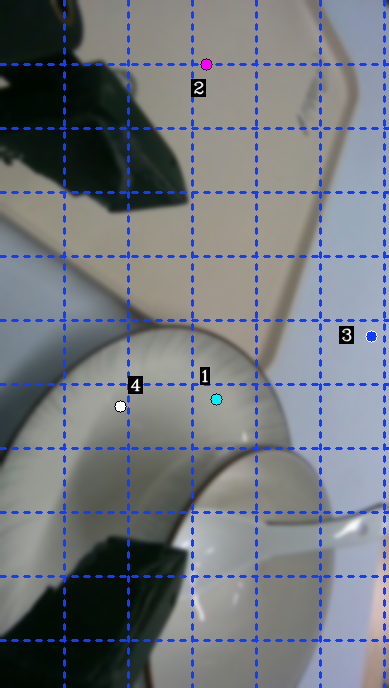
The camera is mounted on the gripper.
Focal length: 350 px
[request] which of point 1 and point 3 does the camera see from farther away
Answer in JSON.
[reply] {"estimate": "point 3"}
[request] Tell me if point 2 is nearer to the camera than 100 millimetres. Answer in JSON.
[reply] {"estimate": false}
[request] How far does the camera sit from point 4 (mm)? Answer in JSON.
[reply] {"estimate_mm": 190}
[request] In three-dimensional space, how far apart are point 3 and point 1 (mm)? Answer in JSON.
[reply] {"estimate_mm": 236}
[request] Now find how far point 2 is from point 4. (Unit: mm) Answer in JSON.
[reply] {"estimate_mm": 252}
